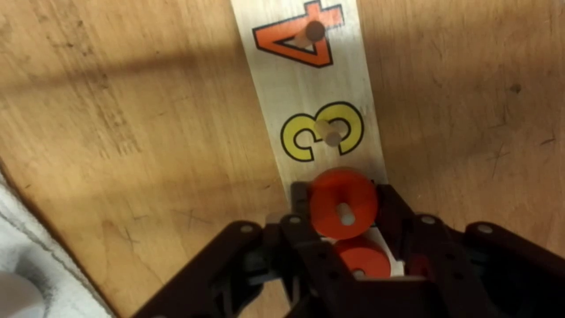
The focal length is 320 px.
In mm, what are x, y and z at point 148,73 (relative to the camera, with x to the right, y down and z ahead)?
(-67, -43, 160)

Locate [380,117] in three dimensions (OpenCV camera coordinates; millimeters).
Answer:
(51, -23, 171)

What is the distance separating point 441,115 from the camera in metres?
0.171

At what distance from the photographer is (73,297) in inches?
7.41

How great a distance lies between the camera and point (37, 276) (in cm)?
18.1

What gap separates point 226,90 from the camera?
0.164 m

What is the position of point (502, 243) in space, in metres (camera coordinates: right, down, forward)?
(0.074, 0.028, 0.110)

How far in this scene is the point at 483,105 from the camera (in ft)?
0.559

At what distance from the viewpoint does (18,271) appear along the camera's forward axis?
0.179 meters

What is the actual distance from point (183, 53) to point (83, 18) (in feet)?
0.156

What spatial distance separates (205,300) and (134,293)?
0.141m

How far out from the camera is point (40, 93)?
0.529ft

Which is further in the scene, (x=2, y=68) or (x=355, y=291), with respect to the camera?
(x=2, y=68)

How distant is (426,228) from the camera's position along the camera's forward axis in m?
0.120

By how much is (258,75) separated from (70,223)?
0.442ft

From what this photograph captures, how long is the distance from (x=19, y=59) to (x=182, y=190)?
10.0 centimetres

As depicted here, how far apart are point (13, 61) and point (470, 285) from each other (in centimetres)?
20.9

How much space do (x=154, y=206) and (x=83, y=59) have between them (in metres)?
0.082

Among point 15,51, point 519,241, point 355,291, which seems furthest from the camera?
point 15,51

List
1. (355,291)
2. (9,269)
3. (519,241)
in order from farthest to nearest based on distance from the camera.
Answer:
(9,269), (519,241), (355,291)

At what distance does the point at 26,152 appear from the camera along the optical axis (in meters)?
0.170

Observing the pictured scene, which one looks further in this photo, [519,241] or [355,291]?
[519,241]

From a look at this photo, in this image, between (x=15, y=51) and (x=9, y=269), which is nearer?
(x=15, y=51)
